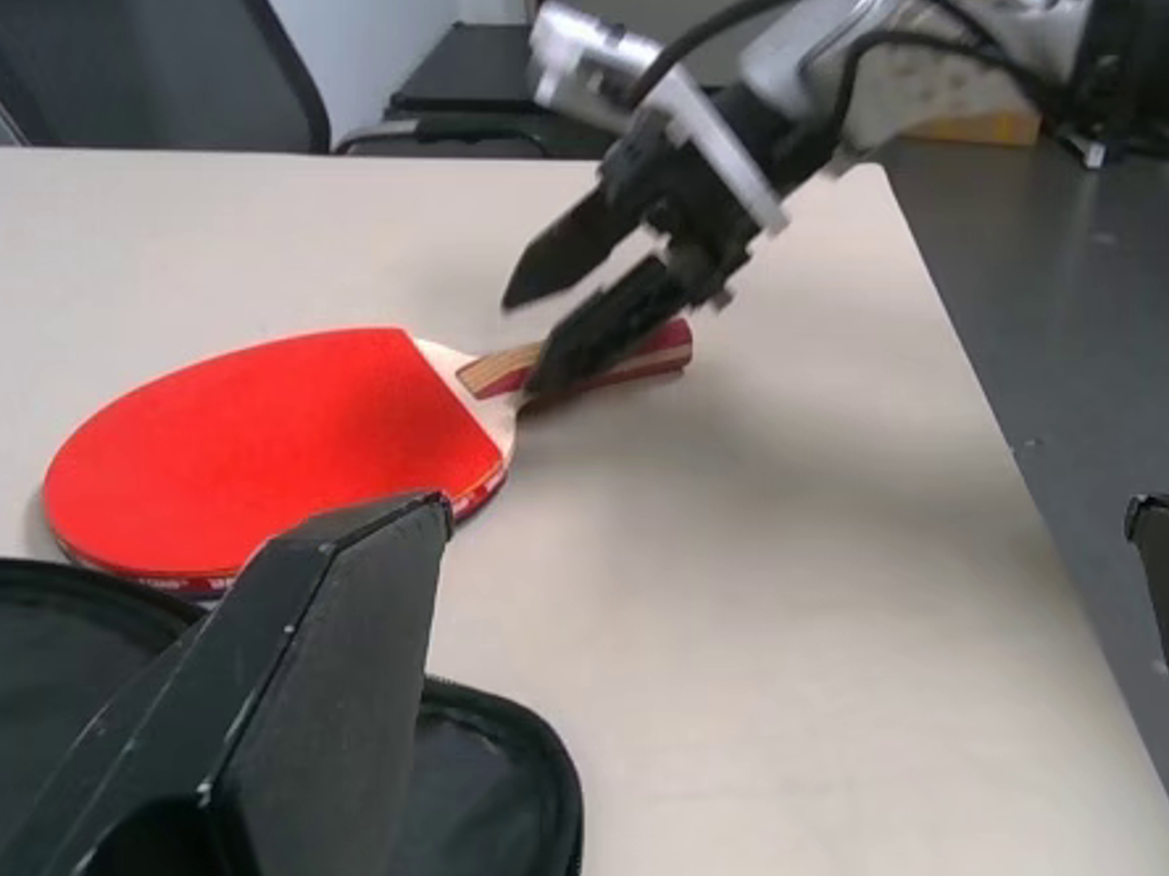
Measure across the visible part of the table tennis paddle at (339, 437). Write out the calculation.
Physical span ~ 17.4 cm
Edge pixels: (53, 527), (525, 379)
Span in the image = sqrt((525 - 53)**2 + (527 - 379)**2) = 495 px
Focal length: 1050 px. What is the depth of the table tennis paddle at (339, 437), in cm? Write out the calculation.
Depth = focal length * physical span / span in the image = 1050 * 17.4 / 495 = 36.9 cm
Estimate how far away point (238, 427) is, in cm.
40.2
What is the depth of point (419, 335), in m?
0.493
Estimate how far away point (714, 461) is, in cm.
40.7
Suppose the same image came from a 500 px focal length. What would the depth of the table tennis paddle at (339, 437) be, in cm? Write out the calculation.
Depth = focal length * physical span / span in the image = 500 * 17.4 / 495 = 17.6 cm
